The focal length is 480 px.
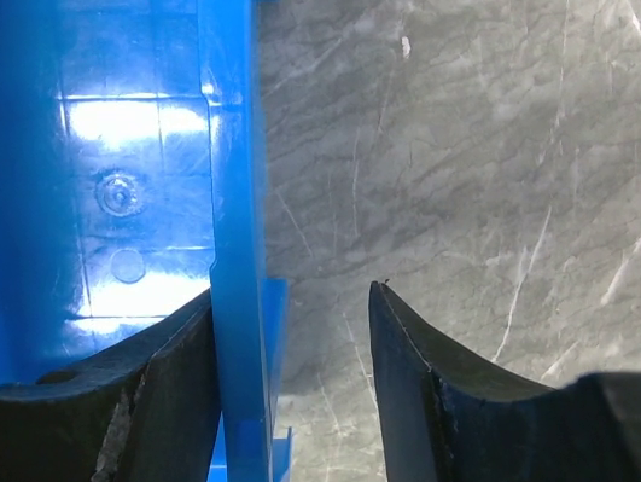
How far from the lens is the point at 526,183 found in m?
0.217

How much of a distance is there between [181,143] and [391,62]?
98 mm

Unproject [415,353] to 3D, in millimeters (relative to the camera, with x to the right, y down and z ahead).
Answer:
(18, 21, 88)

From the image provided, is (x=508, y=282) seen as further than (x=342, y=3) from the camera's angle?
Yes

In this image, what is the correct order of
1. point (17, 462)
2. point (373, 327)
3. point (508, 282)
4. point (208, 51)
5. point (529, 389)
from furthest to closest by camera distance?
point (508, 282) → point (373, 327) → point (208, 51) → point (529, 389) → point (17, 462)

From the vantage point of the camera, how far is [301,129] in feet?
0.690

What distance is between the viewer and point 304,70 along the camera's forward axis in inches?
8.04

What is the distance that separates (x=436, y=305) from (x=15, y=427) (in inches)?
8.03

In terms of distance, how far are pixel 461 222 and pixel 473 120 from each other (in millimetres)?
47

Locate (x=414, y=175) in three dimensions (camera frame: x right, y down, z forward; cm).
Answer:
(4.3, -3.0, 21.6)

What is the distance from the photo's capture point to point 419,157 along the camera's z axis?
0.702 ft

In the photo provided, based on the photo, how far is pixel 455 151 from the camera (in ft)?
0.701

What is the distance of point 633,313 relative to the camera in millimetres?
234

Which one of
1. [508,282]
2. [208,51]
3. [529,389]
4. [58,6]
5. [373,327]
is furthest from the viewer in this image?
[508,282]

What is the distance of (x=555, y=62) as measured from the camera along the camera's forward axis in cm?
20.5

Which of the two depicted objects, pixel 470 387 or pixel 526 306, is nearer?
pixel 470 387

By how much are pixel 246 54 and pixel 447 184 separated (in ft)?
0.453

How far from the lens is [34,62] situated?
0.199 m

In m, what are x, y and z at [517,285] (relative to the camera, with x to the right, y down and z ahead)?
(0.095, 0.022, 0.229)

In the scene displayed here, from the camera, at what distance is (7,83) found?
0.201 m

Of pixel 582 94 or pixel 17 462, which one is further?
pixel 582 94

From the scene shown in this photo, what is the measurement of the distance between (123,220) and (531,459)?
0.680 feet

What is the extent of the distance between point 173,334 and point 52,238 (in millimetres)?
153
